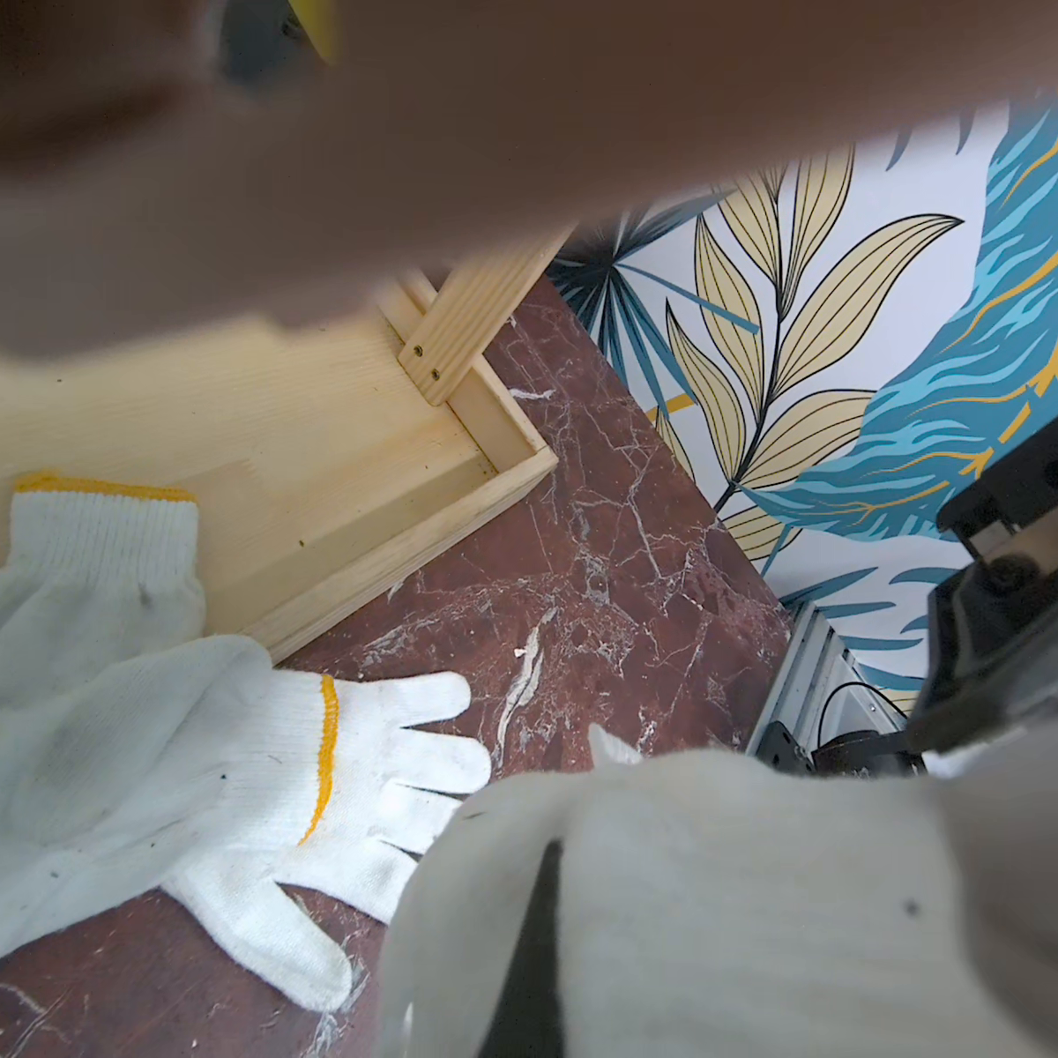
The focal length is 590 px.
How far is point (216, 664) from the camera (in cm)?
24.0
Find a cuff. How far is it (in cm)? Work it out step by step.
Pixel: (98, 531)
Endpoints: (99, 578), (107, 483)
Apparent size = √((107 - 99)² + (578 - 483)²) = 95 px
Actual size ≈ 4.8 cm
Distance = focal length × actual size / apparent size = 590 × 4.8 / 95 = 29.8 cm
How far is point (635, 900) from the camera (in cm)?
8.2
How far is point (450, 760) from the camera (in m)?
0.348
